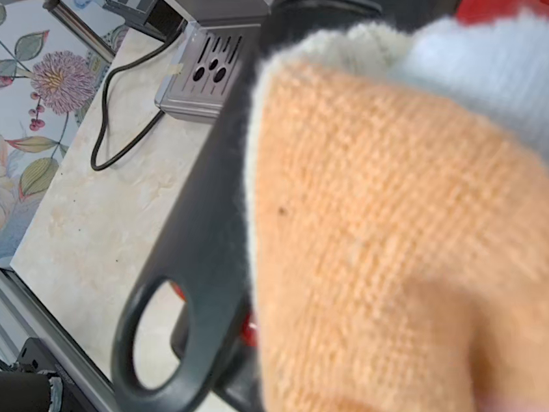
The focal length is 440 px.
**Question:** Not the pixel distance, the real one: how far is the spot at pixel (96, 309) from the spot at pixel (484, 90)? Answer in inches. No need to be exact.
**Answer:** 21 in

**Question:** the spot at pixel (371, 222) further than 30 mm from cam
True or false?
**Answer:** true

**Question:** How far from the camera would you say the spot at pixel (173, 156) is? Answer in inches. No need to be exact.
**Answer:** 21 in

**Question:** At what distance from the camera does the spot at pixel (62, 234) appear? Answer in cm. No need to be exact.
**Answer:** 64 cm

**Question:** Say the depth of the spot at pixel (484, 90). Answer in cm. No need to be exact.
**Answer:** 6 cm

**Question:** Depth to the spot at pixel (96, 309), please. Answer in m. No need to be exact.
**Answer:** 0.52 m

